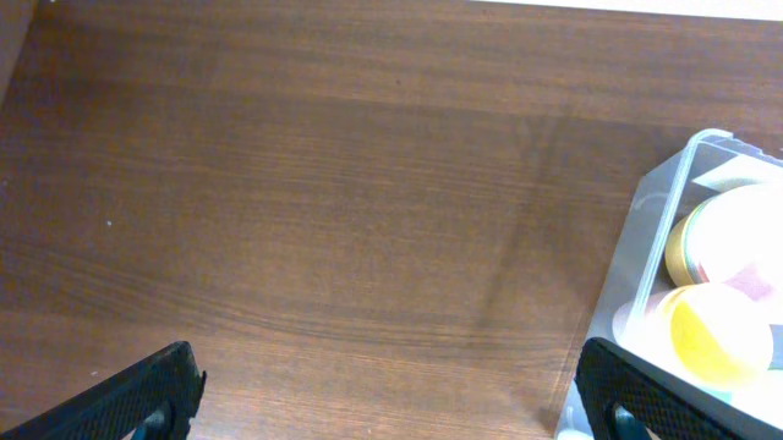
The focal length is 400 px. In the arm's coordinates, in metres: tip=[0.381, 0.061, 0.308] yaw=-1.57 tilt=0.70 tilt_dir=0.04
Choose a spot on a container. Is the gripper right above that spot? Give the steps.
Container: at (718, 164)
Spot straight below the gripper: (403, 329)
Gap right in the picture ≈ 0.293 m
Gap up in the picture ≈ 0.152 m
Picture right, in the arm's axes = (cos(yaw), sin(yaw)) = (cos(-1.57), sin(-1.57)) = (0.001, -1.000)
Picture up, in the arm's axes = (-sin(yaw), cos(yaw)) = (1.000, 0.001)
Move = gap right × picture right + gap up × picture up = 0.293 × (0.001, -1.000) + 0.152 × (1.000, 0.001) = (0.152, -0.293) m
Goal = tip + move = (0.381, 0.061) + (0.152, -0.293) = (0.533, -0.232) m
Distance to move = √(0.152² + (-0.293)²) = 0.330 m
Lined up (within 0.02 m)? 0.330 ≥ 0.02, so no
